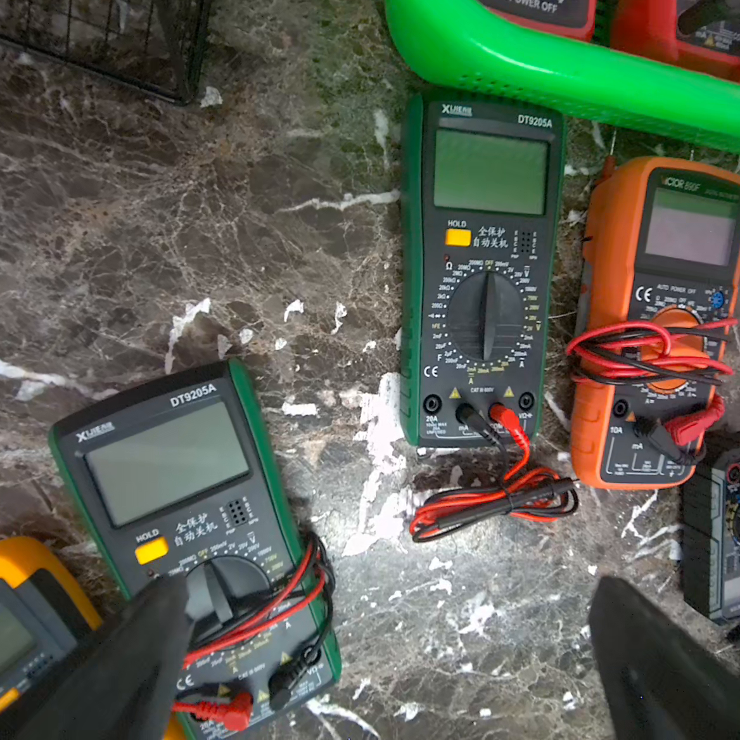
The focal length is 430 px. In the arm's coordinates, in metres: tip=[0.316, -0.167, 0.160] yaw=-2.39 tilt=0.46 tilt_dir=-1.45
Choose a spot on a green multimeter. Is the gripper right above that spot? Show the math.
Green multimeter: pixel (163, 456)
Going straight down, the gripper lands at: (313, 429)
Gap right in the image ≈ -0.070 m
Gap up in the image ≈ 0.000 m
Image right, in the arm's axes = (cos(yaw), sin(yaw)) = (cos(-2.39), sin(-2.39)) = (-0.731, -0.683)
Image up, in the arm's axes = (-sin(yaw), cos(yaw)) = (0.683, -0.731)
Move = gap right × image right + gap up × image up = -0.070 × (-0.731, -0.683) + 0.000 × (0.683, -0.731) = (0.051, 0.048) m
New position = tip + move = (0.316, -0.167) + (0.051, 0.048) = (0.367, -0.119) m
Length of the move = √(0.051² + 0.048²) = 0.070 m
Lined up (within 0.02 m)? 0.070 ≥ 0.02, so no
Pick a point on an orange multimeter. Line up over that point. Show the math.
Orange multimeter: pixel (670, 210)
Going straight down, the gripper lands at: (313, 429)
Gap right in the image ≈ 0.184 m
Gap up in the image ≈ 0.110 m
Image right, in the arm's axes = (cos(yaw), sin(yaw)) = (cos(-2.39), sin(-2.39)) = (-0.731, -0.683)
Image up, in the arm's axes = (-sin(yaw), cos(yaw)) = (0.683, -0.731)
Move = gap right × image right + gap up × image up = 0.184 × (-0.731, -0.683) + 0.110 × (0.683, -0.731) = (-0.059, -0.206) m
New position = tip + move = (0.316, -0.167) + (-0.059, -0.206) = (0.257, -0.373) m
Length of the move = √((-0.059)² + (-0.206)²) = 0.214 m
Lined up before the move (within 0.02 m)? 0.214 ≥ 0.02, so no
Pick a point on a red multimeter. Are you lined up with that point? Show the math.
Red multimeter: pixel (552, 7)
Going straight down, the gripper lands at: (313, 429)
Gap right in the image ≈ 0.105 m
Gap up in the image ≈ 0.188 m
Image right, in the arm's axes = (cos(yaw), sin(yaw)) = (cos(-2.39), sin(-2.39)) = (-0.731, -0.683)
Image up, in the arm's axes = (-sin(yaw), cos(yaw)) = (0.683, -0.731)
Move = gap right × image right + gap up × image up = 0.105 × (-0.731, -0.683) + 0.188 × (0.683, -0.731) = (0.052, -0.209) m
New position = tip + move = (0.316, -0.167) + (0.052, -0.209) = (0.368, -0.376) m
Length of the move = √(0.052² + (-0.209)²) = 0.215 m
Lined up (within 0.02 m)? 0.215 ≥ 0.02, so no
